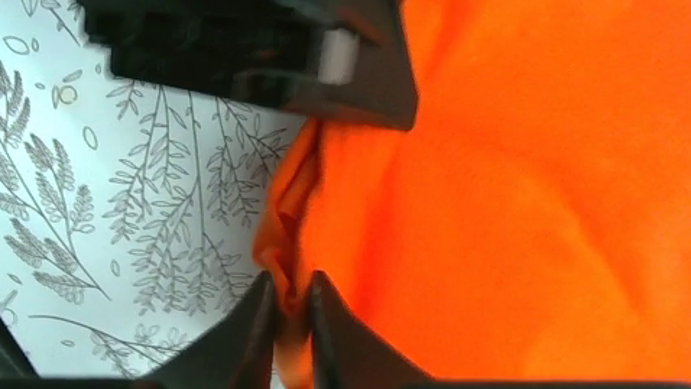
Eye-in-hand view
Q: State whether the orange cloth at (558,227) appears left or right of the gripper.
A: Right.
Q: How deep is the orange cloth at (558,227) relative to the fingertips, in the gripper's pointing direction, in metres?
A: I'd say 0.04 metres.
